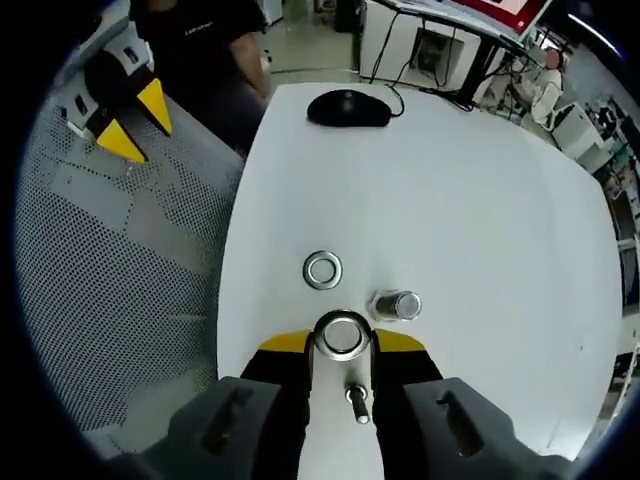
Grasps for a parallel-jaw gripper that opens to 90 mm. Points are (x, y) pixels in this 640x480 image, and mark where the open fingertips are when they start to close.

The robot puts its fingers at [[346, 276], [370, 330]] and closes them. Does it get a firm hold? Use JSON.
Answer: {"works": false, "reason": "slips"}

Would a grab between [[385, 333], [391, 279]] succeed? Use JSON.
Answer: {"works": true}

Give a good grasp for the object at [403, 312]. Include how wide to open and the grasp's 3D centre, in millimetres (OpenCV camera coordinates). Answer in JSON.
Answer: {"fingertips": [[390, 333], [391, 280]], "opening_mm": 40, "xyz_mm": [43, 50, 146]}

